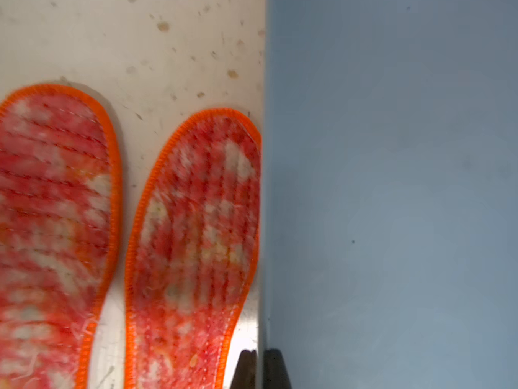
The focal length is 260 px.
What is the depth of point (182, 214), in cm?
14.9
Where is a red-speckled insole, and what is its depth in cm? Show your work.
Position in the image: (191, 254)
Endpoints: (126, 274), (249, 285)
Span in pixels = √((249 - 126)² + (285 - 274)²) = 123 px
True span ≈ 7.0 cm
Depth = focal length · true span / span in pixels = 260 · 7.0 / 123 = 14.8 cm
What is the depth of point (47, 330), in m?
0.131
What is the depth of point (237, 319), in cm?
15.8
